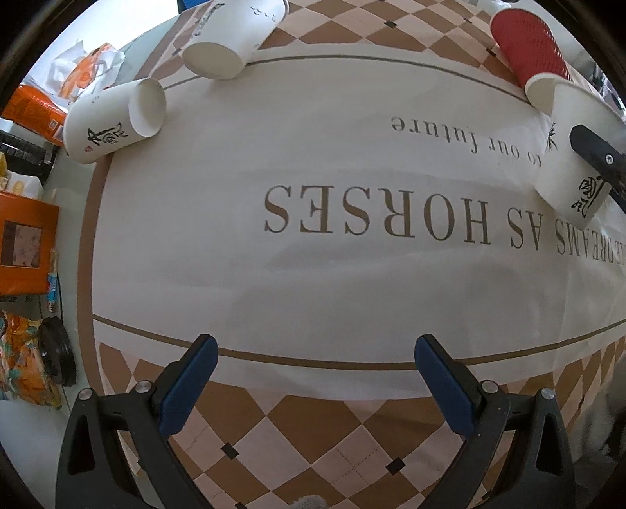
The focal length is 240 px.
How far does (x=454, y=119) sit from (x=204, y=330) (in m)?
0.223

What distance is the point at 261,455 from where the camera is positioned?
0.127m

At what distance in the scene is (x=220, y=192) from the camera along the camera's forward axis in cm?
13.9

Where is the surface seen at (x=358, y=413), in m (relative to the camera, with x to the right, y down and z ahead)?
(0.027, 0.089, 0.123)

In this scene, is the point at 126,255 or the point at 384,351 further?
the point at 126,255

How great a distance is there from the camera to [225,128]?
142 mm

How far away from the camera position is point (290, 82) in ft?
0.460

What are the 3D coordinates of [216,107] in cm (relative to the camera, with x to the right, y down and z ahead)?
(-7.5, -12.1, 14.5)

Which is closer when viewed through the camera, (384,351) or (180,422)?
(180,422)

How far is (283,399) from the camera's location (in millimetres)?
128

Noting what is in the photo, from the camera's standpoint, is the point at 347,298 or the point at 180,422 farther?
the point at 347,298

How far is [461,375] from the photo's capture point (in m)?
0.071

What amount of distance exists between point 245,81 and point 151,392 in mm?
208

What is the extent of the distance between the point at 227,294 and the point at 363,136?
12.7cm

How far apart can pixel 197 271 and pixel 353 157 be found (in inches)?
4.64

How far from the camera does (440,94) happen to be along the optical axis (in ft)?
0.423

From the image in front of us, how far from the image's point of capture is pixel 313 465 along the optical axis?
12.3 centimetres
